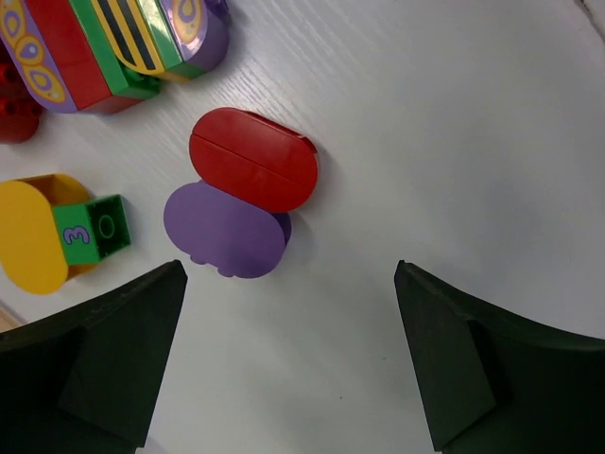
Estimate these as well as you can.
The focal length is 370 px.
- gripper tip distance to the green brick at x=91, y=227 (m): 0.11
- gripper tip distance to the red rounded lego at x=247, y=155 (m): 0.06
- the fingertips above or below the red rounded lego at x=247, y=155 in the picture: below
